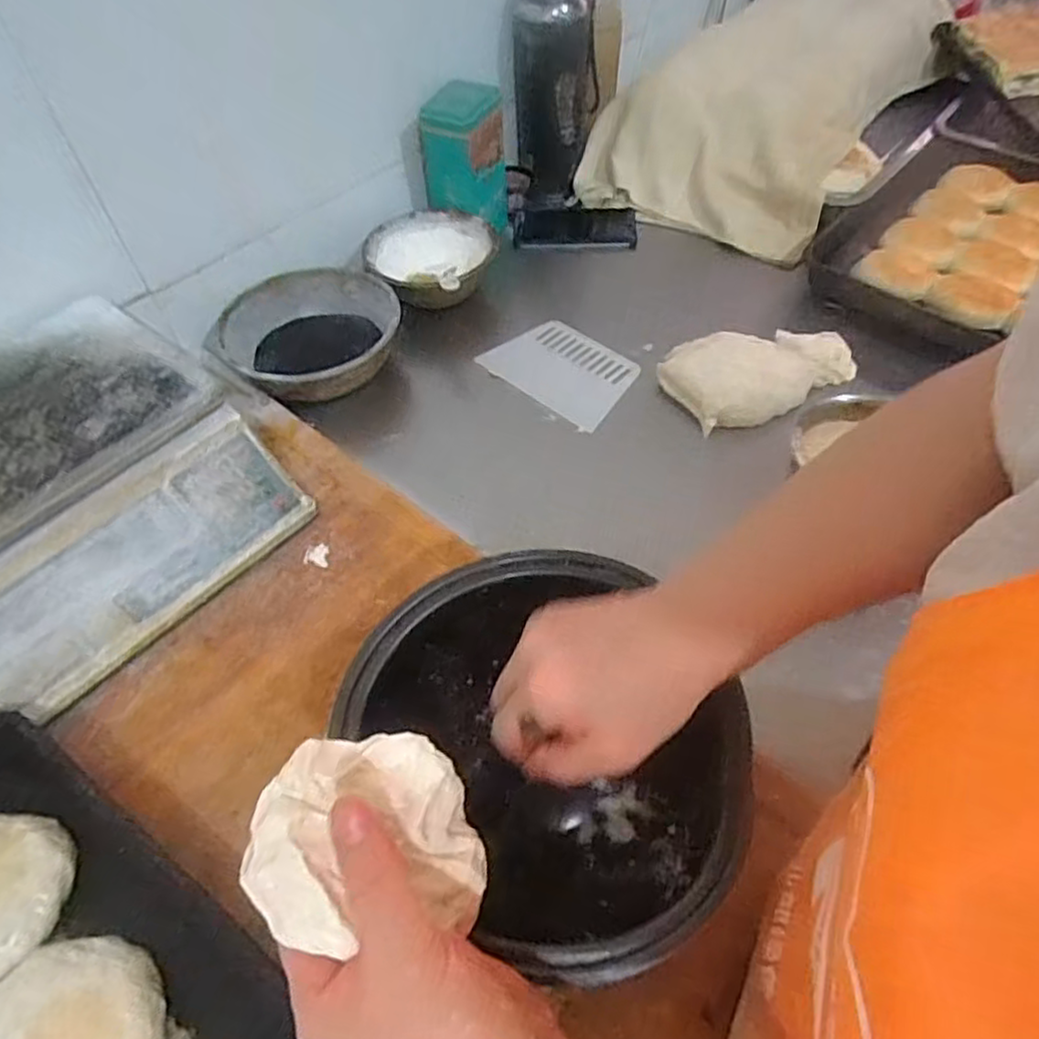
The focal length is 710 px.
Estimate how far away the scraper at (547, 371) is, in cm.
83.8
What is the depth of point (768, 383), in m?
0.787
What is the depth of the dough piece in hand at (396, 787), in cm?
30.9
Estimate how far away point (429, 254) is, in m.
0.860
